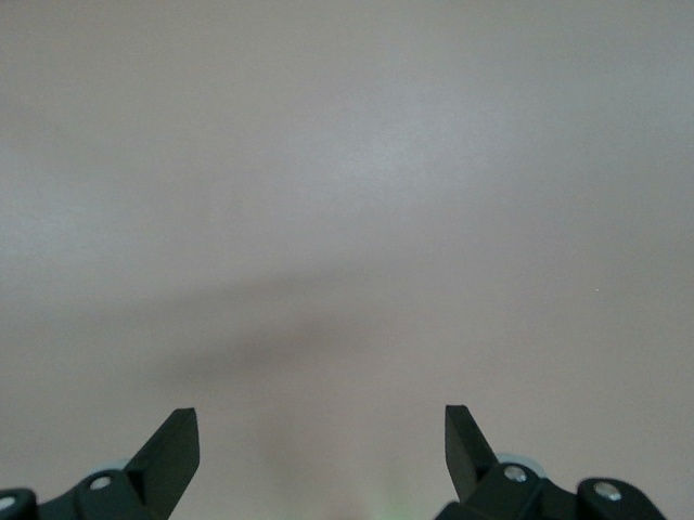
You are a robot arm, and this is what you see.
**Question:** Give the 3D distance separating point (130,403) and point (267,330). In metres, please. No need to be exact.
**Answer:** 0.26

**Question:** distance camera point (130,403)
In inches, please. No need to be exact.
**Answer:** 27

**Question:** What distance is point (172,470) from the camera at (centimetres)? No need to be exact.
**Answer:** 13

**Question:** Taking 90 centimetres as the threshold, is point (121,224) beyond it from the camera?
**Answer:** No

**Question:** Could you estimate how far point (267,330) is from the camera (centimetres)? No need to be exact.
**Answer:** 67

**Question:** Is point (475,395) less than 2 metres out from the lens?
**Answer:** Yes

